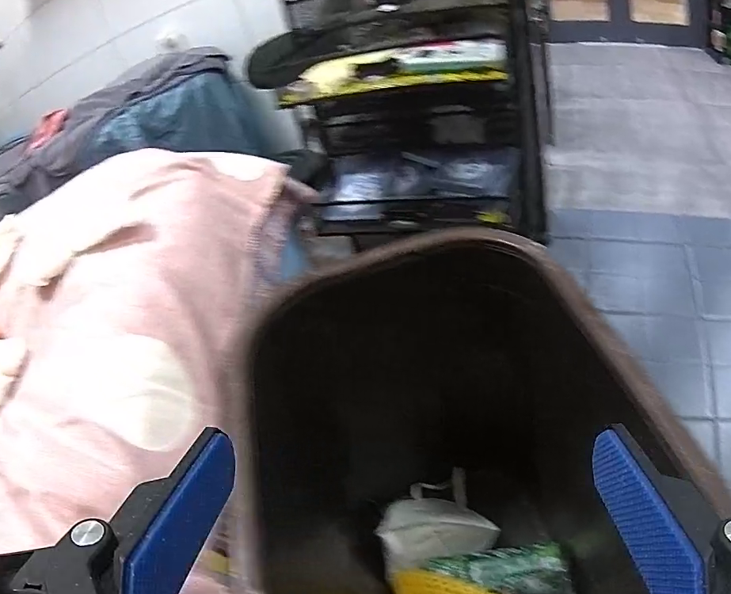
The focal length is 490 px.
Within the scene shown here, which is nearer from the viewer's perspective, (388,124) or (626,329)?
(388,124)

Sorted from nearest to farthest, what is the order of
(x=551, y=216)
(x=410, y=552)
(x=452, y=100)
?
1. (x=410, y=552)
2. (x=452, y=100)
3. (x=551, y=216)

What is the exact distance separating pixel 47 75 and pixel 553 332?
85.28 inches

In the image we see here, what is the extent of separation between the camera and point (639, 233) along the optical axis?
1.282 metres

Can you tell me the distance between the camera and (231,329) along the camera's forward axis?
315 millimetres

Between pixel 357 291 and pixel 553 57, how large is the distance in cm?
362.6

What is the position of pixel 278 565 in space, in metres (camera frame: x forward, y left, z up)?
(0.208, 0.045, -0.128)

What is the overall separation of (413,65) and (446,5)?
0.415 ft

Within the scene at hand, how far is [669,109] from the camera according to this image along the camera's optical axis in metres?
2.135

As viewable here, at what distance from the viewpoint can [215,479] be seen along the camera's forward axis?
0.103m

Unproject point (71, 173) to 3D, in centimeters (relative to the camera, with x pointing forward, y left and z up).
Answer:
(83.9, 60.2, 24.7)

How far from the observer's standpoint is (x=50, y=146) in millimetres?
834

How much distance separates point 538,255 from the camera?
0.937 feet

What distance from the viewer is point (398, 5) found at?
603mm

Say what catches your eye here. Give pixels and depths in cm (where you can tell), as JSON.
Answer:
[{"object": "chair", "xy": [152, 115], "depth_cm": 95.6}, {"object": "white mask", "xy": [437, 522], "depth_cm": 40.8}, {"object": "green wrapper", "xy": [510, 569], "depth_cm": 36.2}, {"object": "brown trash bin", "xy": [612, 348], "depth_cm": 22.4}, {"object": "black wire shelf cart", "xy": [414, 82]}]

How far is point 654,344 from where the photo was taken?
3.163ft

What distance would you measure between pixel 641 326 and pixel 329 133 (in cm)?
81.8

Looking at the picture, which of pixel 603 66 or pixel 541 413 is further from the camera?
pixel 603 66
